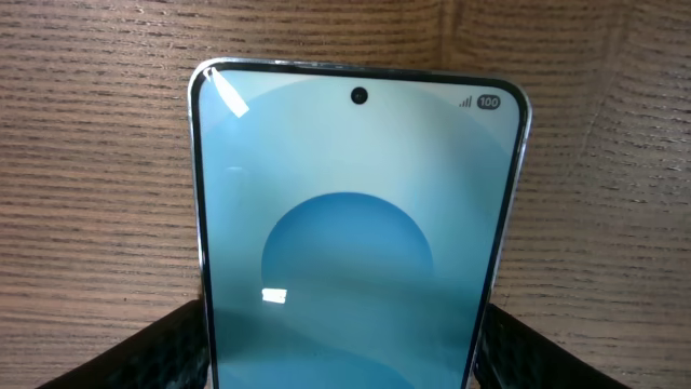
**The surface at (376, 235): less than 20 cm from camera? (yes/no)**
yes

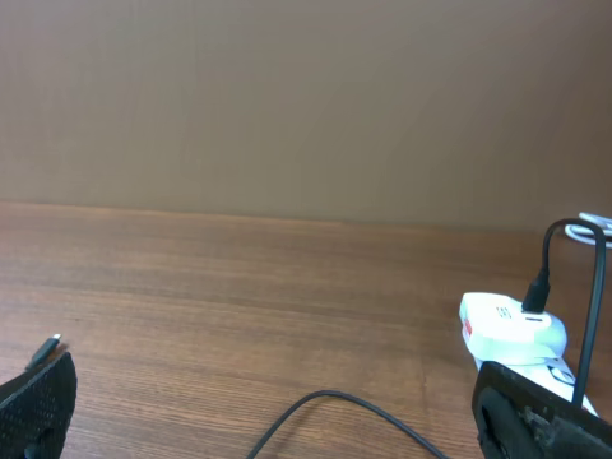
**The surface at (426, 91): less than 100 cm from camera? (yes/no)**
yes

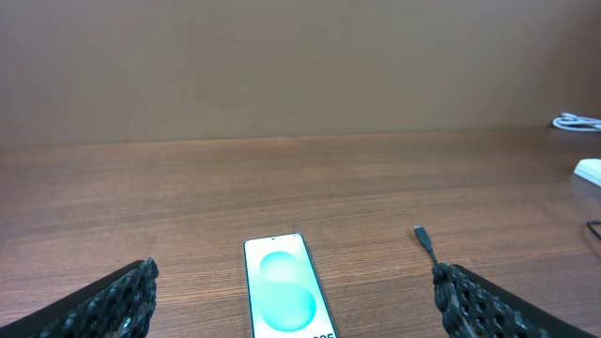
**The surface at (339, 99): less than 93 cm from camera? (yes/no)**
yes

